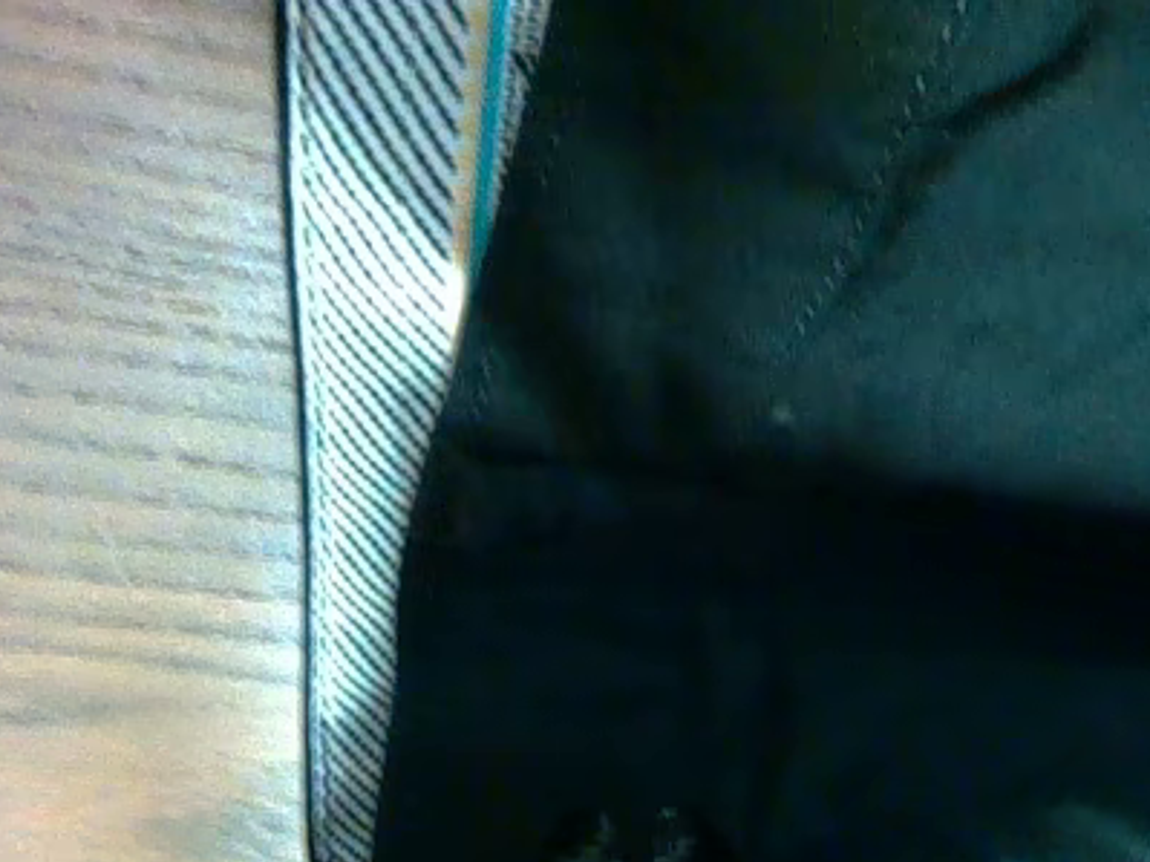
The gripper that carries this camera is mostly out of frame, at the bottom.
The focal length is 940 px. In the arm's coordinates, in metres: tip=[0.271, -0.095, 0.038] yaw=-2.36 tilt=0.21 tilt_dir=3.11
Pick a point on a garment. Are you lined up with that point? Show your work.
Garment: pixel (981, 563)
Going straight down, the gripper lands at: (582, 557)
Error right in the picture ≈ 0.062 m
Error up in the picture ≈ -0.006 m
Picture right, in the arm's axes = (cos(yaw), sin(yaw)) = (cos(-2.36), sin(-2.36)) = (-0.710, -0.704)
Picture up, in the arm's axes = (-sin(yaw), cos(yaw)) = (0.704, -0.710)
Move = error right · picture right + error up · picture up = 0.062 · (-0.710, -0.704) + (-0.006) · (0.704, -0.710) = (-0.048, -0.039) m
Goal = tip + move = (0.271, -0.095) + (-0.048, -0.039) = (0.223, -0.134) m
Length of the move = √((-0.048)² + (-0.039)²) = 0.062 m
Lined up (within 0.02 m)? 0.062 ≥ 0.02, so no
